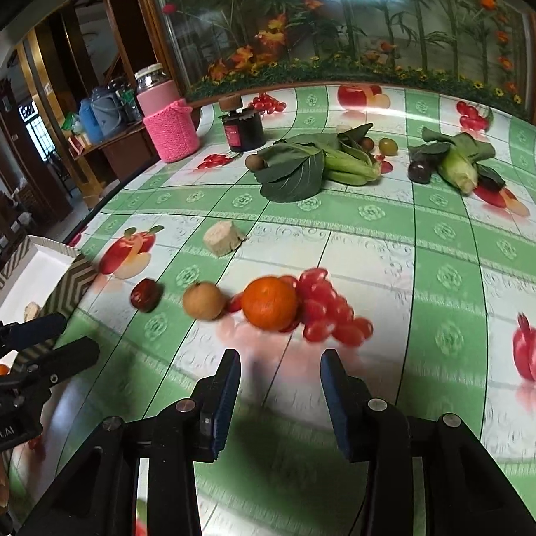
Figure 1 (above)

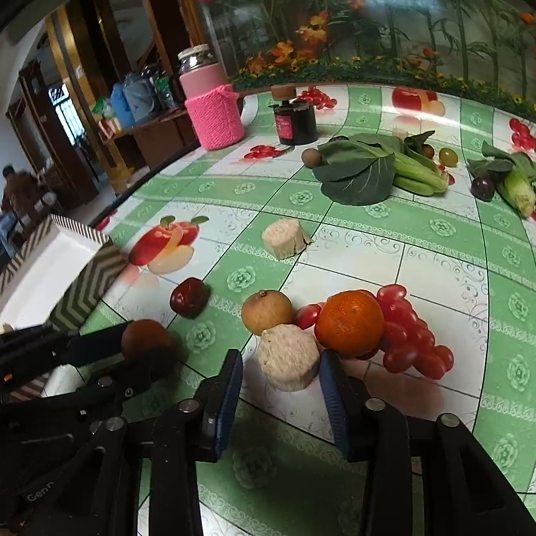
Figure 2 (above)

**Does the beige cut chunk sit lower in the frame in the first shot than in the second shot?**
no

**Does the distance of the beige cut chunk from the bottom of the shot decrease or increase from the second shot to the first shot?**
increase

